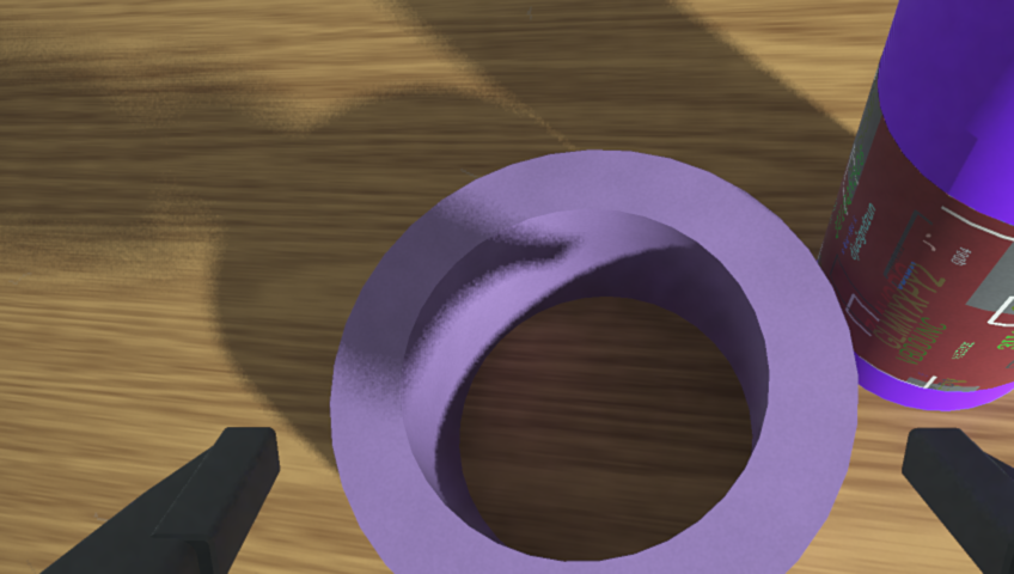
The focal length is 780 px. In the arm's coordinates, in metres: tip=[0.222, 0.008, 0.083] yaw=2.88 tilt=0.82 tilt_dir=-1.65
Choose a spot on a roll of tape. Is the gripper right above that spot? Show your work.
Roll of tape: at (566, 255)
Where the gripper would land, going straight down: (630, 535)
Error right in the image ≈ -0.010 m
Error up in the image ≈ 0.065 m
Image right, in the arm's axes = (cos(yaw), sin(yaw)) = (cos(2.88), sin(2.88)) = (-0.966, 0.259)
Image up, in the arm's axes = (-sin(yaw), cos(yaw)) = (-0.259, -0.966)
Move = error right × image right + error up × image up = -0.010 × (-0.966, 0.259) + 0.065 × (-0.259, -0.966) = (-0.007, -0.065) m
Target = tip + move = (0.222, 0.008) + (-0.007, -0.065) = (0.215, -0.057) m
Length of the move = √((-0.007)² + (-0.065)²) = 0.065 m
Lined up (within 0.02 m)? 0.065 ≥ 0.02, so no
